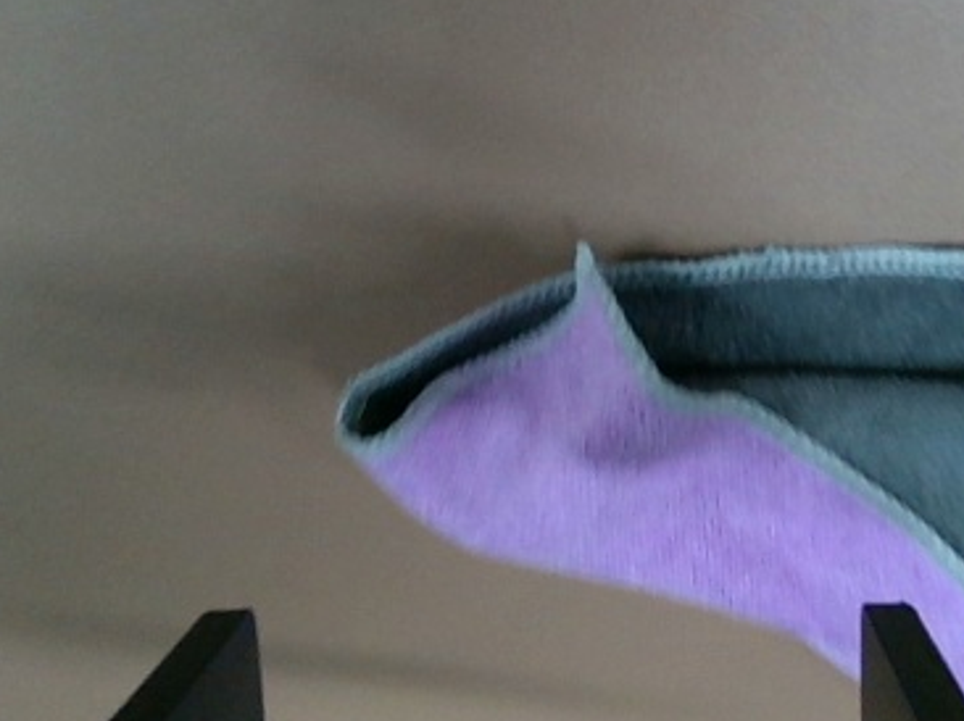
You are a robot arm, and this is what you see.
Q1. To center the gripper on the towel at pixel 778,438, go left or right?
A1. Right.

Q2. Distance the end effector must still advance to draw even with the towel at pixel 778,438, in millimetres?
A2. Roughly 51 millimetres.

